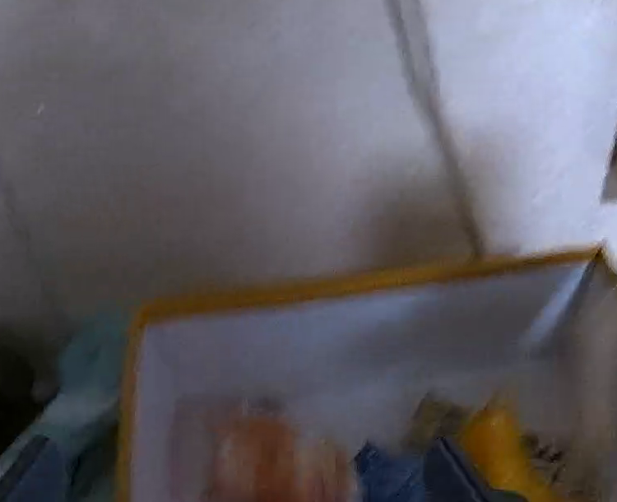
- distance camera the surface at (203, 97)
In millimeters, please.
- 279 mm
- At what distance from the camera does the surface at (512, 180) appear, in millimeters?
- 371 mm
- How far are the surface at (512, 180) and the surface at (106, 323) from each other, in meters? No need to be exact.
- 0.33 m
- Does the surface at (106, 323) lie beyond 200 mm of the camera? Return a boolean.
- true
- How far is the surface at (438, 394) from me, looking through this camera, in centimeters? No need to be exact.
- 35 cm
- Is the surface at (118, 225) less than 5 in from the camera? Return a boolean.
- false
